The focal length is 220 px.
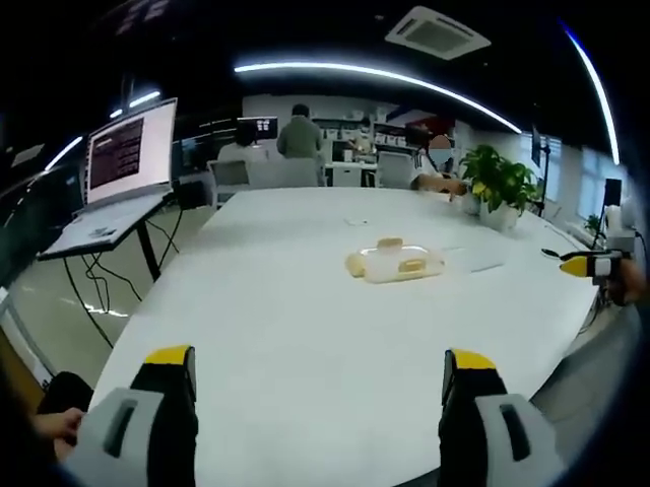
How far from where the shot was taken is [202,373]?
18.8cm

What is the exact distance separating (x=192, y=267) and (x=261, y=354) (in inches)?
11.11

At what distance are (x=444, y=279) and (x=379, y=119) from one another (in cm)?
567.3

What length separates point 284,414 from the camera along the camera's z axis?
0.159 m

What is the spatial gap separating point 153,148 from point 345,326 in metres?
0.589

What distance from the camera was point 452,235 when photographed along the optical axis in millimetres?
566

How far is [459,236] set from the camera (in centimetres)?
56.1

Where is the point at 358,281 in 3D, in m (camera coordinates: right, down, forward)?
(0.061, 0.052, 0.366)

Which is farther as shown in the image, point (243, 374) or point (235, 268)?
point (235, 268)

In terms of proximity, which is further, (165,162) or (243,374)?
(165,162)

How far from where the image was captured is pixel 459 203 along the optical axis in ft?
3.091

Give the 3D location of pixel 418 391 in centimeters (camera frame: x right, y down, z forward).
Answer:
(10.2, 14.9, 17.5)

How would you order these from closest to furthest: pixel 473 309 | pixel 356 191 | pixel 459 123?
pixel 473 309 < pixel 356 191 < pixel 459 123

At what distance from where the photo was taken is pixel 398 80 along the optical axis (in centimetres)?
350.5

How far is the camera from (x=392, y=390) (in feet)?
0.596

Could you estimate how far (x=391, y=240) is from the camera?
441 millimetres

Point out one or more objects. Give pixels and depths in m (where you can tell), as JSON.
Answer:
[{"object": "white table", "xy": [305, 335], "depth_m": 0.257}, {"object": "clear container", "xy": [397, 264]}]

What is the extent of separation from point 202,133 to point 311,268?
5033 millimetres
